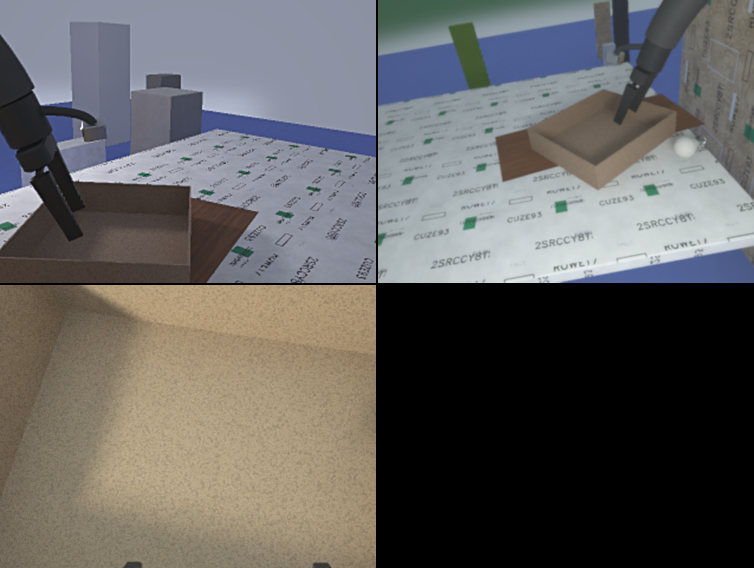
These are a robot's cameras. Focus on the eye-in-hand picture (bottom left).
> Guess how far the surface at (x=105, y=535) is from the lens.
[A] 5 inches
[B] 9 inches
B
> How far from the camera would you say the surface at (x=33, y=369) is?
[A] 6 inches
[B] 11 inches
B
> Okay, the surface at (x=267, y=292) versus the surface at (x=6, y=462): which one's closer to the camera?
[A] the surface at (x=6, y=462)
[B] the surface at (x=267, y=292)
B
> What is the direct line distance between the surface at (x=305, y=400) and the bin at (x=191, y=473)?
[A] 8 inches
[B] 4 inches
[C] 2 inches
B
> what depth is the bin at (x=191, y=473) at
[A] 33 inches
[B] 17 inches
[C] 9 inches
C
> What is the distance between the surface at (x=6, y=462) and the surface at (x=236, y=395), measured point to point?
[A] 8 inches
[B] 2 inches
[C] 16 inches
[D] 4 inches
A
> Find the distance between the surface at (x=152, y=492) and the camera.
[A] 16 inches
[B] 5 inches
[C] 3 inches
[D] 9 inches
D
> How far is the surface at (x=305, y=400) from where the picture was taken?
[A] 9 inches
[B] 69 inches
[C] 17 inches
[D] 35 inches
A
